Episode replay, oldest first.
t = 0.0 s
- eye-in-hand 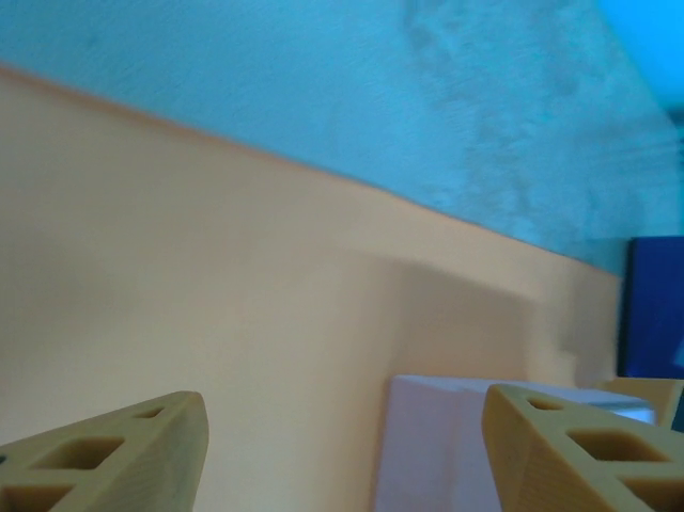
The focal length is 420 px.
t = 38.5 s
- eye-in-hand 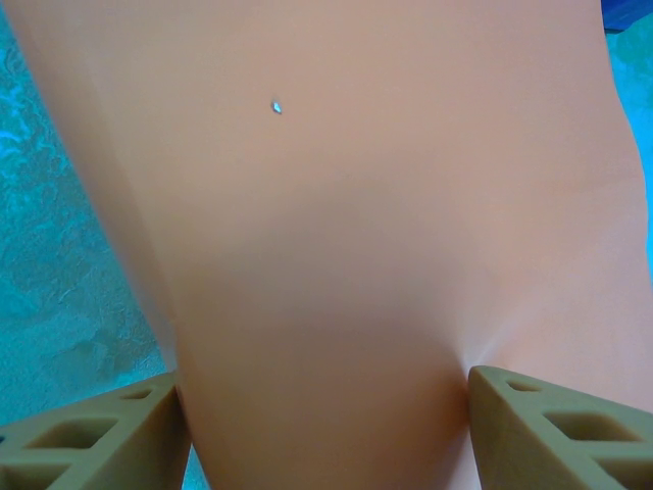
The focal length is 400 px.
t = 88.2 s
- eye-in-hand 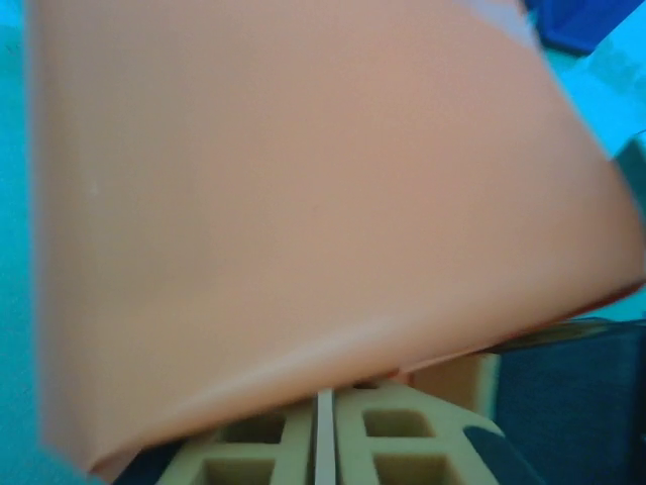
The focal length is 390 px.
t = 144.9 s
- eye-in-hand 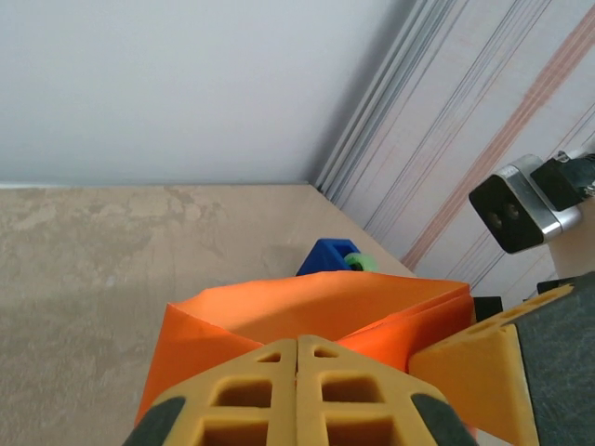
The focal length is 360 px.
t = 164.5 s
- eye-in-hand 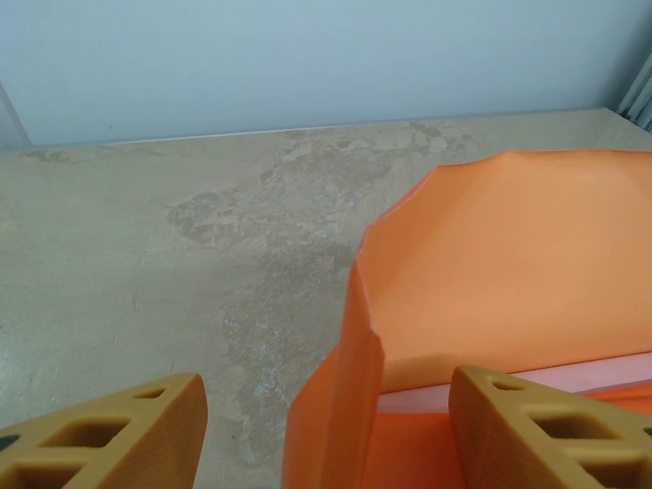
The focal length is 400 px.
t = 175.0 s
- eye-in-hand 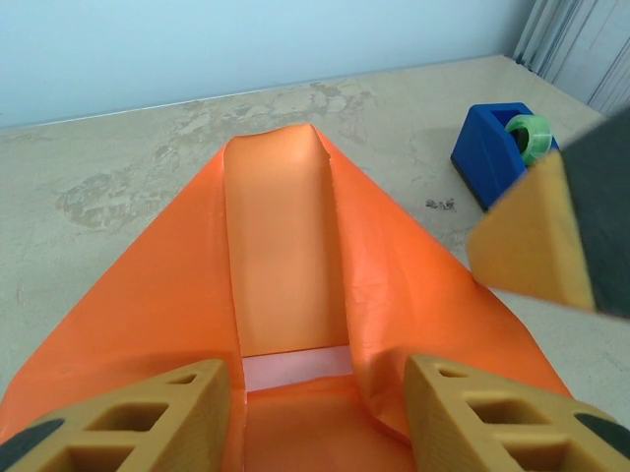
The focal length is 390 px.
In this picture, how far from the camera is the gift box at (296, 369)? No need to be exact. Approximately 106 millimetres.
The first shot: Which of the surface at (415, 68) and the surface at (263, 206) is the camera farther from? The surface at (415, 68).
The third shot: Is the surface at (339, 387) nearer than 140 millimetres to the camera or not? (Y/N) Y.
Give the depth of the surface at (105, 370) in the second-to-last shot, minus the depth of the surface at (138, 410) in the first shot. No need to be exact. 176 millimetres.
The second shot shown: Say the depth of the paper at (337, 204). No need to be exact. Approximately 100 millimetres.
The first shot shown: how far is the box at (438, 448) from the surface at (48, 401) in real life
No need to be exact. Approximately 130 millimetres.
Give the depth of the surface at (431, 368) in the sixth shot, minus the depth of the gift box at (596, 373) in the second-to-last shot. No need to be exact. -25 millimetres.
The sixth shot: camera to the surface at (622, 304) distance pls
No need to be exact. Approximately 73 millimetres.
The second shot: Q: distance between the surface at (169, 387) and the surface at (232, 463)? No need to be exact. Approximately 20 millimetres.
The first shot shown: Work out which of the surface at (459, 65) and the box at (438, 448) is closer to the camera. The box at (438, 448).
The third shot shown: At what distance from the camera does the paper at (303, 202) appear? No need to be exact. Approximately 80 millimetres.
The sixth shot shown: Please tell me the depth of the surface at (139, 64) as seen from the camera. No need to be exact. Approximately 495 millimetres.
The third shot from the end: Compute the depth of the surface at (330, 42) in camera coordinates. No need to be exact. Approximately 646 millimetres.
